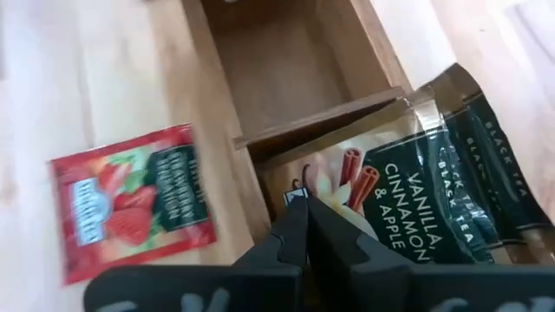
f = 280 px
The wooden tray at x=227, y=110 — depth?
0.111 metres
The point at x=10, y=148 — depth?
0.152 metres
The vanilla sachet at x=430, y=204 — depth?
0.085 metres
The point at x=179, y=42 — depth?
0.168 metres
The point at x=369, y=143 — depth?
0.096 metres
